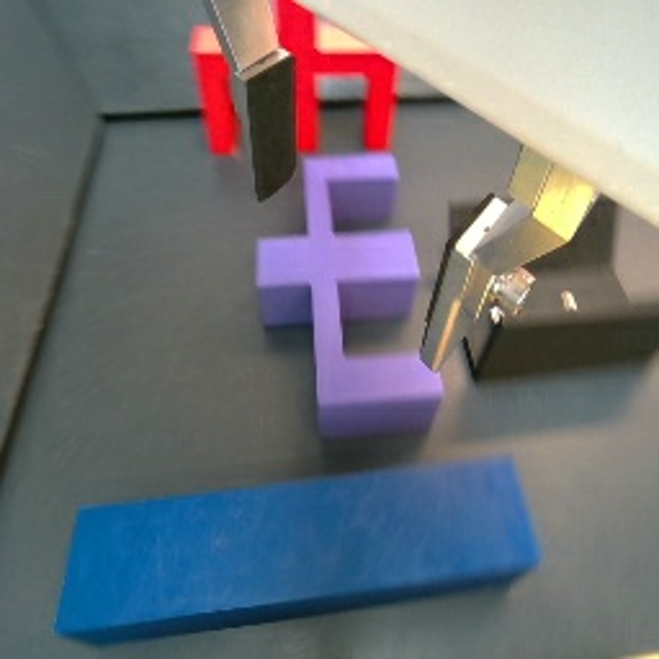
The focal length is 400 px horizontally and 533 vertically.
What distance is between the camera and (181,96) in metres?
0.371

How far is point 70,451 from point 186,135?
22.9 cm

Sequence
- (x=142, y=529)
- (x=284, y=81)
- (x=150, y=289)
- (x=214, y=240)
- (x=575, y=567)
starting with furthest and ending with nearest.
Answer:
1. (x=214, y=240)
2. (x=150, y=289)
3. (x=575, y=567)
4. (x=142, y=529)
5. (x=284, y=81)

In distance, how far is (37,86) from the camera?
0.315 m

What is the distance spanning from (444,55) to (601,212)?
10.68 inches

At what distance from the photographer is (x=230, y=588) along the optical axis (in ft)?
0.536

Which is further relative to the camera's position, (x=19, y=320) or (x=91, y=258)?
(x=91, y=258)

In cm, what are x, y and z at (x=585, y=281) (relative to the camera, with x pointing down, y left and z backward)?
(-2.7, -18.5, -28.0)

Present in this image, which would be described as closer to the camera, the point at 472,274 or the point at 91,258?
the point at 472,274

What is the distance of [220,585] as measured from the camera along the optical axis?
0.537 ft

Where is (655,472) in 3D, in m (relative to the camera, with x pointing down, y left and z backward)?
(0.059, -0.187, -0.224)

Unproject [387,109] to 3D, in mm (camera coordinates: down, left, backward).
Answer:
(-137, -54, -330)

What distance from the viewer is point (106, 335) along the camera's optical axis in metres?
0.264

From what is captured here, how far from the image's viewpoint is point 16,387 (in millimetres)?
235

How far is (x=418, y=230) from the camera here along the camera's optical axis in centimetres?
31.0

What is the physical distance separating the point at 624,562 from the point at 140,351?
287 mm

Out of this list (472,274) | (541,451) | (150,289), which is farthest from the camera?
(150,289)

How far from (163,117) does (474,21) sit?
0.376 m

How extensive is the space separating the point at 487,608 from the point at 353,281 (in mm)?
148

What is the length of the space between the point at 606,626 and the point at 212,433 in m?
0.212

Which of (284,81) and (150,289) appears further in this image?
(150,289)

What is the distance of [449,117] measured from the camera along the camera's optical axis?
1.241ft

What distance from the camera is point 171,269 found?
290 mm
